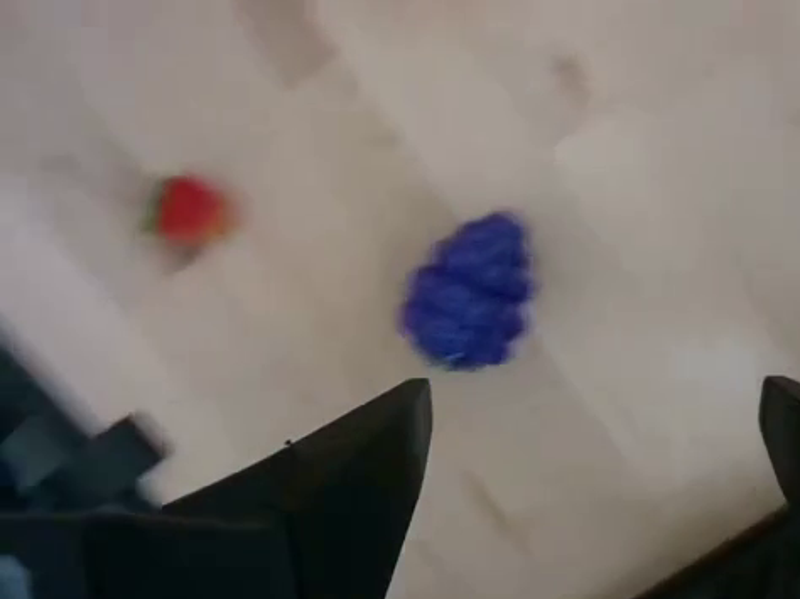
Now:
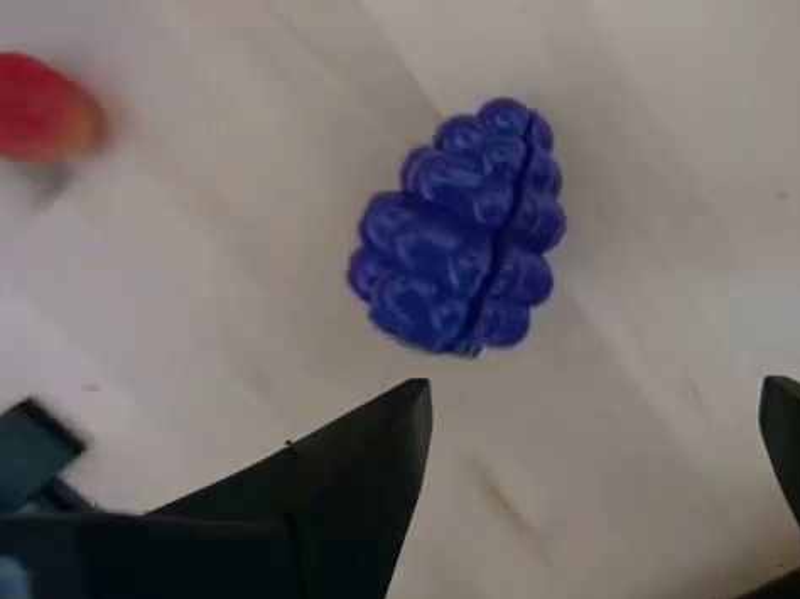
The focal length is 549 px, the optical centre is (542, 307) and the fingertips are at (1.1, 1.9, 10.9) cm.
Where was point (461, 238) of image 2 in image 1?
[471, 294]
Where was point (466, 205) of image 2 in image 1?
[475, 274]
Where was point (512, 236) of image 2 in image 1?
[501, 294]
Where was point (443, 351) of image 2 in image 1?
[452, 369]
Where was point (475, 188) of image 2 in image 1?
[480, 264]
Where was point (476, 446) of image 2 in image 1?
[468, 454]
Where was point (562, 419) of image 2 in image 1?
[532, 431]
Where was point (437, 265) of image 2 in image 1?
[456, 311]
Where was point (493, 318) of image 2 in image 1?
[489, 344]
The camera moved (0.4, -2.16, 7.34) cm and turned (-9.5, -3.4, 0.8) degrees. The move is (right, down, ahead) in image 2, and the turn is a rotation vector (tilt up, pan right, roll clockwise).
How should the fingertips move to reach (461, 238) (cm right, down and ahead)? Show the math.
Match in image 1: (471, 294)
Lens distortion: small
With the camera's turn undone = (471, 294) rotated by (9.5, 3.4, -0.8) degrees = (502, 203)
Shift in x = 502 - 461 = 41 px
Pixels from centre = 502 - 542 = -40 px
Depth = (focal length × move right - pixels from centre × move ahead) / shift = (549 × 0.4 - (-40) × 7.34) / 41 = (219.6 - (-293.6)) / 41 = 513.2 / 41 = 12.5 cm
Right of the camera = (x - centre x) × depth / focal length = (461 - 542) × 12.5 / 549 = -1.8 cm
Down from the camera = (y - centre y) × depth / focal length = (238 - 307) × 12.5 / 549 = -1.6 cm
Offset = (right, down, depth) - fingertips = (-1.8, -1.6, 12.5) - (1.1, 1.9, 10.9) = (-2.9, -3.5, 1.6) cm
Would the fingertips close on that exact spot? no
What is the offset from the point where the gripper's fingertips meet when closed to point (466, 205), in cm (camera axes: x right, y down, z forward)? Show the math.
Match in image 1: (475, 274)
Lens distortion: small
With the camera's turn undone = (475, 274) rotated by (9.5, 3.4, -0.8) degrees = (506, 182)
Shift in x = 506 - 466 = 40 px
Pixels from centre = 506 - 542 = -36 px
Depth = (focal length × move right - pixels from centre × move ahead) / shift = (549 × 0.4 - (-36) × 7.34) / 40 = (219.6 - (-264.24)) / 40 = 483.84 / 40 = 12.1 cm
Right of the camera = (x - centre x) × depth / focal length = (466 - 542) × 12.1 / 549 = -1.7 cm
Down from the camera = (y - centre y) × depth / focal length = (205 - 307) × 12.1 / 549 = -2.2 cm
Offset = (right, down, depth) - fingertips = (-1.7, -2.2, 12.1) - (1.1, 1.9, 10.9) = (-2.8, -4.1, 1.2) cm
Would the fingertips close on that exact spot? no
